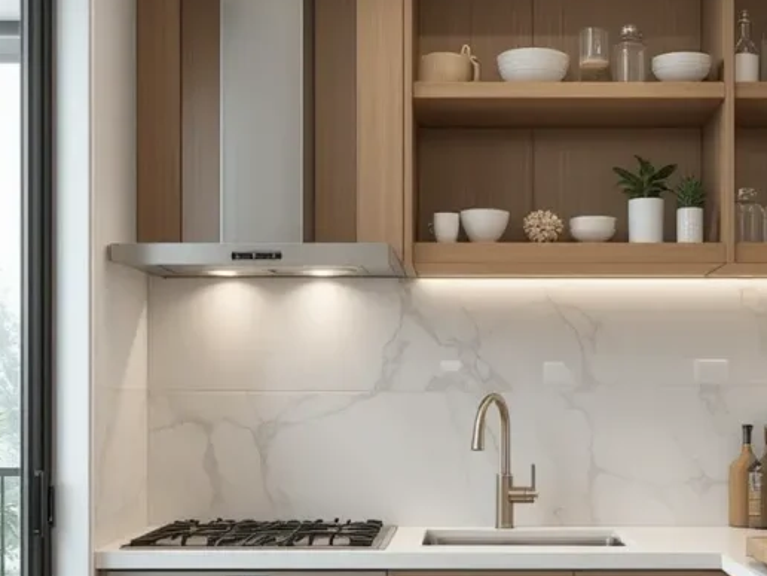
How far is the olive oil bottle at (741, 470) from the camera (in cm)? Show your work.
Edge pixels: (747, 424), (735, 527)
Actual size ≈ 29.7 cm
Size in pixels = √((747 - 735)² + (527 - 424)²) = 104 px
Focal length ≈ 1230 px
Depth = focal length · actual size / size in pixels = 1230 · 29.7 / 104 = 351.3 cm
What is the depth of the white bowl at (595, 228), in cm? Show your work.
Edge pixels: (568, 228), (616, 228)
Actual size ≈ 13.0 cm
Size in pixels = 616 - 568 = 48 px
Depth = focal length · actual size / size in pixels = 1230 · 13.0 / 48 = 333.1 cm
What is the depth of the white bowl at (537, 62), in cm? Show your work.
Edge pixels: (496, 64), (570, 64)
Actual size ≈ 19.7 cm
Size in pixels = 570 - 496 = 74 px
Depth = focal length · actual size / size in pixels = 1230 · 19.7 / 74 = 327.4 cm
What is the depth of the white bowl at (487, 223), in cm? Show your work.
Edge pixels: (460, 222), (509, 222)
Actual size ≈ 13.2 cm
Size in pixels = 509 - 460 = 49 px
Depth = focal length · actual size / size in pixels = 1230 · 13.2 / 49 = 331.3 cm
